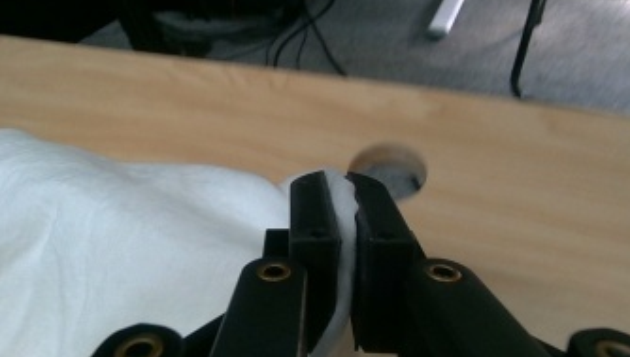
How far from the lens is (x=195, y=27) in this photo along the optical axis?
5.050ft

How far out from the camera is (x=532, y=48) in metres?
1.28

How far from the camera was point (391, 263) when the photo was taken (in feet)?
0.25

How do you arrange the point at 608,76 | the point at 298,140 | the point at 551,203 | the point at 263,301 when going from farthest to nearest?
the point at 608,76
the point at 298,140
the point at 551,203
the point at 263,301

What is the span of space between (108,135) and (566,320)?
338 mm

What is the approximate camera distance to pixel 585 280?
203mm

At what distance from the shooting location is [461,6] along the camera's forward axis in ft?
4.95

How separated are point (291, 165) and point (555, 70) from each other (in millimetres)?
1196

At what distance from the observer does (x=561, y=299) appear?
0.20m

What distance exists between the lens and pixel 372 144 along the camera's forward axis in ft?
0.93

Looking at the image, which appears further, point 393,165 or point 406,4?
point 406,4

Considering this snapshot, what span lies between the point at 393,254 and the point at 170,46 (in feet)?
5.40

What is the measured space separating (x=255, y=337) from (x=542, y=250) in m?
0.20

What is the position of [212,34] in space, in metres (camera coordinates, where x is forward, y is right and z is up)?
(1.577, -0.398, 0.553)

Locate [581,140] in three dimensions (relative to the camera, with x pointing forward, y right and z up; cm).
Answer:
(26.0, 16.3, 2.3)

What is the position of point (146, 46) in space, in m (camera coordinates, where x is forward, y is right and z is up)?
(1.469, -0.615, 0.480)

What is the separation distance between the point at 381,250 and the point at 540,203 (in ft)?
0.64

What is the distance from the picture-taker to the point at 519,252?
0.22 metres

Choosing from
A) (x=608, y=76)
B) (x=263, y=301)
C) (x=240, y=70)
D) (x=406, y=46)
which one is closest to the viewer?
(x=263, y=301)

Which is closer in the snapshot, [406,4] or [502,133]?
[502,133]

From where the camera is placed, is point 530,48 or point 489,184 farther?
point 530,48

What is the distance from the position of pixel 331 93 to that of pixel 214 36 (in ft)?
4.62

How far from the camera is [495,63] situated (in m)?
1.27
